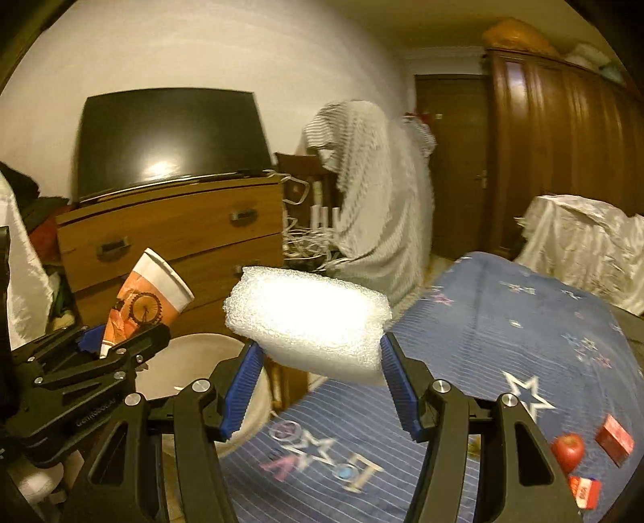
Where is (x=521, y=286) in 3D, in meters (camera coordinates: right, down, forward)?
(0.771, 0.043, 0.727)

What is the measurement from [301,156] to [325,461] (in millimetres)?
1382

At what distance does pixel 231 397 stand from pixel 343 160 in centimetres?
142.0

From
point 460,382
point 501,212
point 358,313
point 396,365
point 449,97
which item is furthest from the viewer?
point 449,97

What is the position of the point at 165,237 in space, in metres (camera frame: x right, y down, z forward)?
(-0.439, -0.105, 0.589)

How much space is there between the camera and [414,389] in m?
0.073

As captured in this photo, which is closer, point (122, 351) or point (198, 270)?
point (122, 351)

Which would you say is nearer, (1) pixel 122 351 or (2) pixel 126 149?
(1) pixel 122 351

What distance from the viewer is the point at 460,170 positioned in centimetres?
203.8

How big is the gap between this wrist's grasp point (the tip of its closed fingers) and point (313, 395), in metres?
0.276

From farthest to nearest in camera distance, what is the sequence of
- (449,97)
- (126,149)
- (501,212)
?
1. (449,97)
2. (501,212)
3. (126,149)

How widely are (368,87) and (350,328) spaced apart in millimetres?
2207

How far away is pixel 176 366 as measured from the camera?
1.334 ft

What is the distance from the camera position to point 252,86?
970 millimetres

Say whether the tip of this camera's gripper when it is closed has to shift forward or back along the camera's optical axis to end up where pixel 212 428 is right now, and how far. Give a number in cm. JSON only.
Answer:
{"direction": "back", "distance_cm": 7.2}

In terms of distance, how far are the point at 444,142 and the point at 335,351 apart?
2.694 m

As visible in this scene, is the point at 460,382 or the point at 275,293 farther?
the point at 460,382

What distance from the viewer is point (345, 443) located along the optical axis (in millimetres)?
268

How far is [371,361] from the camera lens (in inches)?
4.27

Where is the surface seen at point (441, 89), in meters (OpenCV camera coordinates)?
(1.258, -1.946, 1.823)

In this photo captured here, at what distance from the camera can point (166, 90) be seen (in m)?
0.657

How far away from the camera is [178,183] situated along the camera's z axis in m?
0.729

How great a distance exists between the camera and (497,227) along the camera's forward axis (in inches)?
61.85

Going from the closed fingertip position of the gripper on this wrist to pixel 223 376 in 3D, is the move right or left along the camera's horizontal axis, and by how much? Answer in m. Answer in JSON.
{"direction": "left", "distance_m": 0.037}

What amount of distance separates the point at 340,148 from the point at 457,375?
1.334 metres

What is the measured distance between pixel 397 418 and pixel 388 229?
115.2 cm

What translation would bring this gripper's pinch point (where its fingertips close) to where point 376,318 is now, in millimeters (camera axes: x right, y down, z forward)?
(26, -15, -11)
